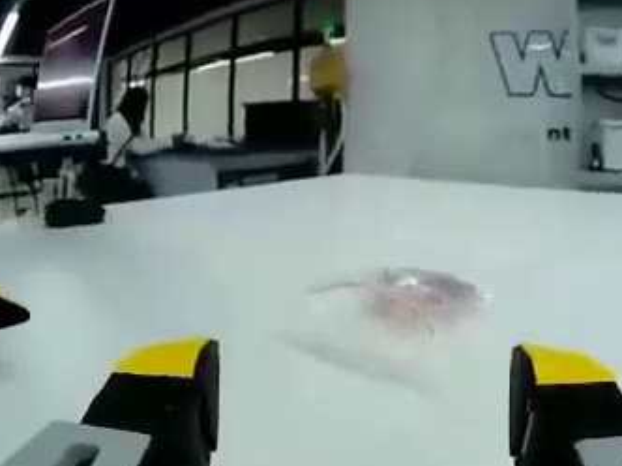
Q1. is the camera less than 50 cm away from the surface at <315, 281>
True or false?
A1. true

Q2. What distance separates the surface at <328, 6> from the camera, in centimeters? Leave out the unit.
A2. 355.4

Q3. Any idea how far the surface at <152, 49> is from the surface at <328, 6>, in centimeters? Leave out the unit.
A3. 279.4

